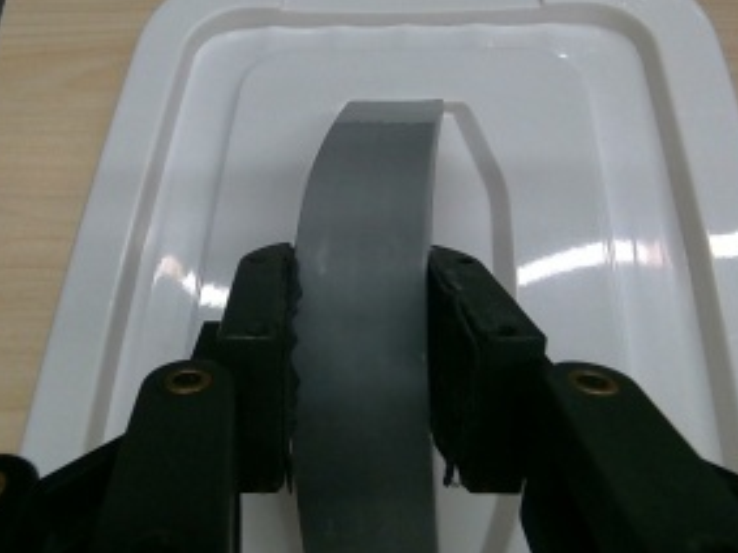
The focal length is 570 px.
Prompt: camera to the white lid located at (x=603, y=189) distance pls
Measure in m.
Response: 0.205 meters

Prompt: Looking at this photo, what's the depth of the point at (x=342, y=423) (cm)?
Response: 8.6 centimeters

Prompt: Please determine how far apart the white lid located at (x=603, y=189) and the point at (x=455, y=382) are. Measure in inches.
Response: 5.7 inches

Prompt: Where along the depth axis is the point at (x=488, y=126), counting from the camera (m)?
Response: 0.209 meters

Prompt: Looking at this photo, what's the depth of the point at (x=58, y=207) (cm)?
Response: 18.2 centimeters

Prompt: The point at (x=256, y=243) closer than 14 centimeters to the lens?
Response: No

